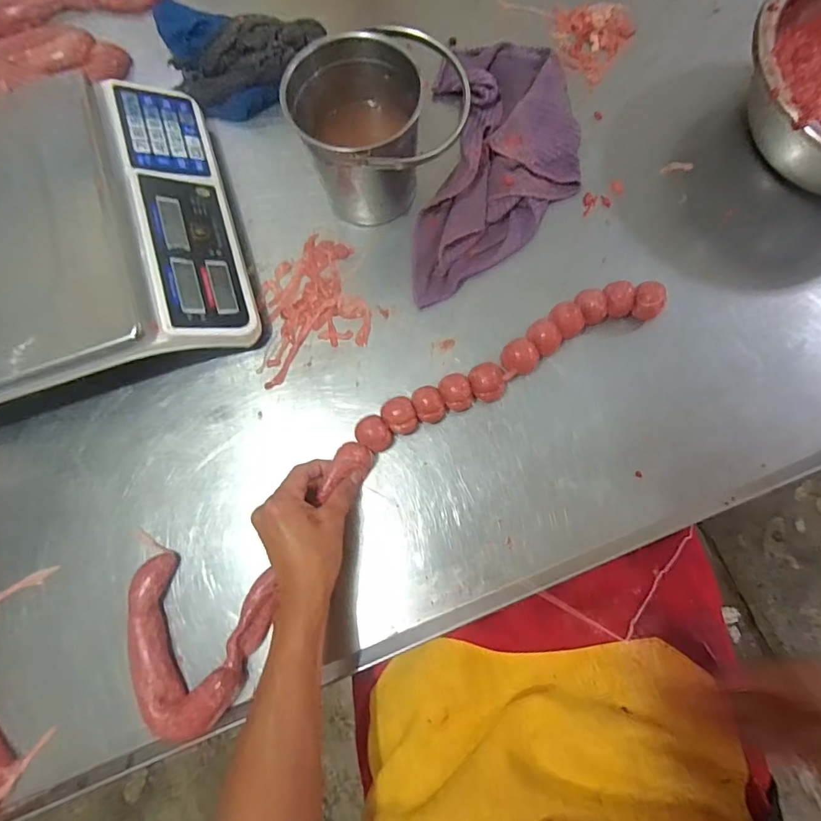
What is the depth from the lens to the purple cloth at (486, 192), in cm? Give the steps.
Edge pixels: (503, 42), (435, 304)
Actual size parallel to the image plane ≈ 31.6 cm
Size in the image = √((503 − 435)² + (304 − 42)²) = 271 px
Focal length ≈ 480 px
Depth = focal length × actual size / size in the image = 480 × 31.6 / 271 = 56.0 cm
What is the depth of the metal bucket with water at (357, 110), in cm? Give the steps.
Edge pixels: (373, 26), (373, 227)
Actual size parallel to the image plane ≈ 21.3 cm
Size in the image = 227 − 26 = 201 px
Depth = focal length × actual size / size in the image = 480 × 21.3 / 201 = 50.9 cm
